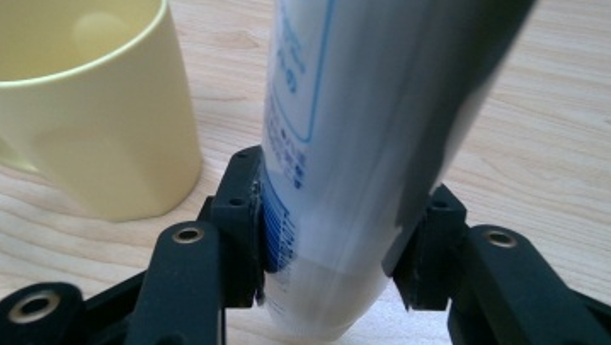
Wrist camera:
For this image, determine the depth of the spot at column 133, row 233. Report lengths in cm. Digits only. 19.3
I'd like the distance from the camera to the spot at column 581, row 70. Report lengths in cm. Digits only. 27.3
Check if the spot at column 179, row 265 is closer to camera than the spot at column 80, row 170. yes
